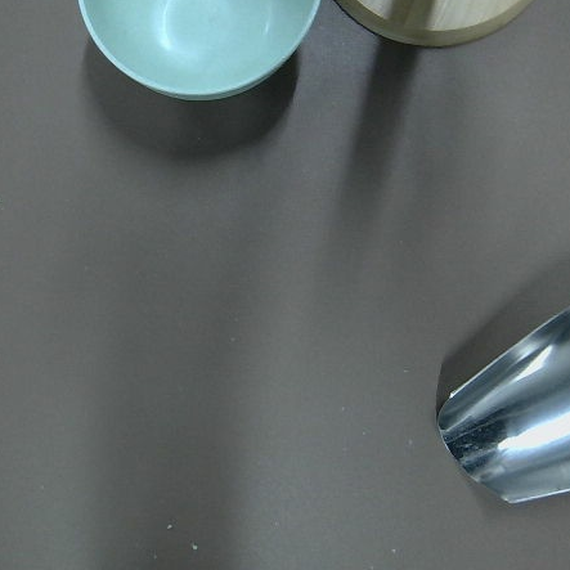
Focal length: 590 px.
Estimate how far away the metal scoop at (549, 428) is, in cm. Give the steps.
True size ≈ 9.2 cm
Endpoints: (528, 335), (564, 492)
Size in the image = √((564 − 528)² + (492 − 335)²) = 161 px
Distance = focal length × true size / size in the image = 590 × 9.2 / 161 = 33.7 cm
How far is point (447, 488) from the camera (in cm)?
35.3
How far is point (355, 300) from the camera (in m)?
0.363
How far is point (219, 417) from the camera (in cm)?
36.4
